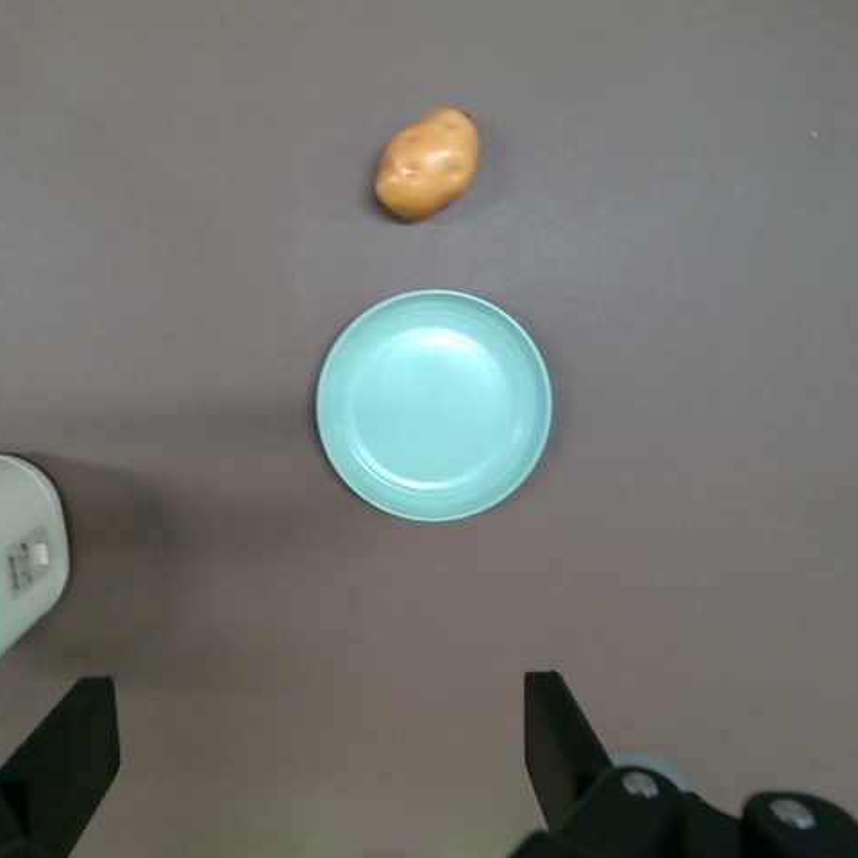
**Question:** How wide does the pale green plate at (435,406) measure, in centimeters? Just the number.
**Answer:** 20.1

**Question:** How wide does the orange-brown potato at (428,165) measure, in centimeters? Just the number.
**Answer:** 9.3

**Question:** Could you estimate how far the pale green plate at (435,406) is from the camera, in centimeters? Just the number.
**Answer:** 59.9

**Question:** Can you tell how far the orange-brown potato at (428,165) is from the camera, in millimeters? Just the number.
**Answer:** 526

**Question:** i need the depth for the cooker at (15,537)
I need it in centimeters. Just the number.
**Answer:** 52.7

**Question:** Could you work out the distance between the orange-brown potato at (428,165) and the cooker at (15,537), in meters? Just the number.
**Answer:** 0.427

